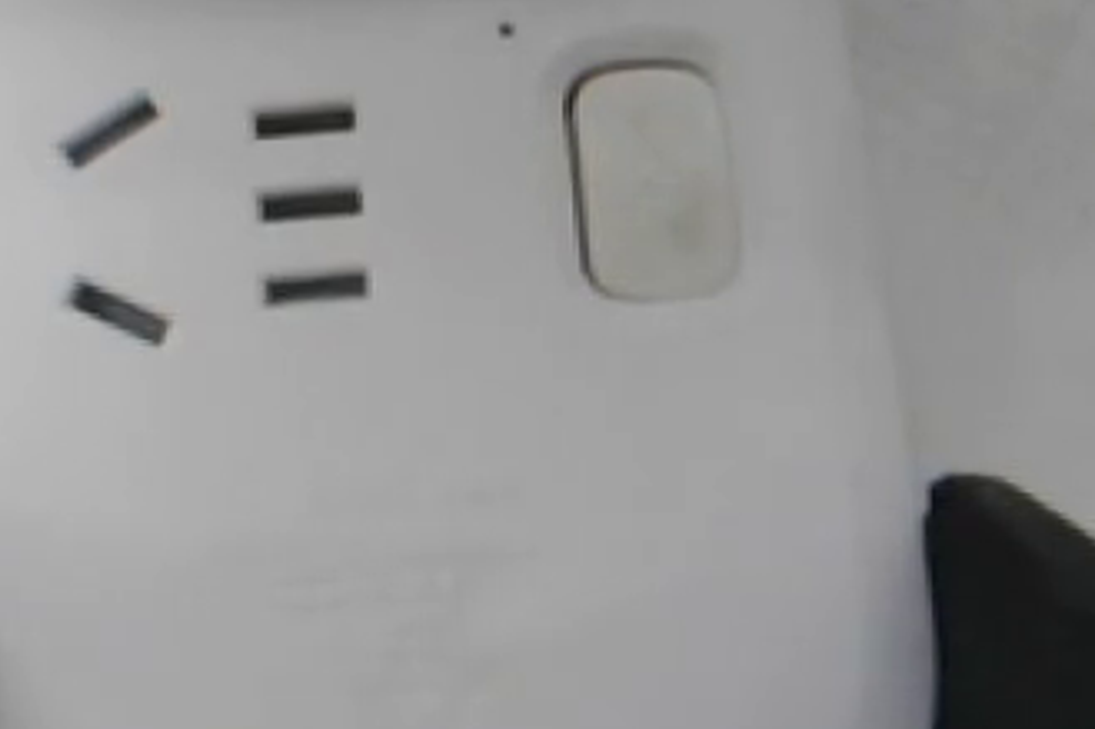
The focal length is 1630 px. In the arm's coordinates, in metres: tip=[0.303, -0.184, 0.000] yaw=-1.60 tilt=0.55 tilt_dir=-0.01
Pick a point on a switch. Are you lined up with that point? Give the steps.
Switch: pixel (644, 124)
Going straight down, the gripper lands at: (436, 662)
Error right in the picture ≈ 0.014 m
Error up in the picture ≈ 0.037 m
Picture right, in the arm's axes = (cos(yaw), sin(yaw)) = (cos(-1.60), sin(-1.60)) = (-0.029, -1.000)
Picture up, in the arm's axes = (-sin(yaw), cos(yaw)) = (1.000, -0.029)
Move = error right × picture right + error up × picture up = 0.014 × (-0.029, -1.000) + 0.037 × (1.000, -0.029) = (0.037, -0.015) m
Goal = tip + move = (0.303, -0.184) + (0.037, -0.015) = (0.340, -0.199) m
Distance to move = √(0.037² + (-0.015)²) = 0.040 m
Lined up (within 0.02 m)? 0.040 ≥ 0.02, so no
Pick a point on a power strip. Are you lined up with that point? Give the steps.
Power strip: pixel (424, 497)
Going straight down, the gripper lands at: (436, 662)
Error right in the picture ≈ -0.001 m
Error up in the picture ≈ 0.012 m
Picture right, in the arm's axes = (cos(yaw), sin(yaw)) = (cos(-1.60), sin(-1.60)) = (-0.029, -1.000)
Picture up, in the arm's axes = (-sin(yaw), cos(yaw)) = (1.000, -0.029)
Move = error right × picture right + error up × picture up = -0.001 × (-0.029, -1.000) + 0.012 × (1.000, -0.029) = (0.012, 0.001) m
Goal = tip + move = (0.303, -0.184) + (0.012, 0.001) = (0.315, -0.183) m
Distance to move = √(0.012² + 0.001²) = 0.012 m
Lined up (within 0.02 m)? 0.012 < 0.02, so yes
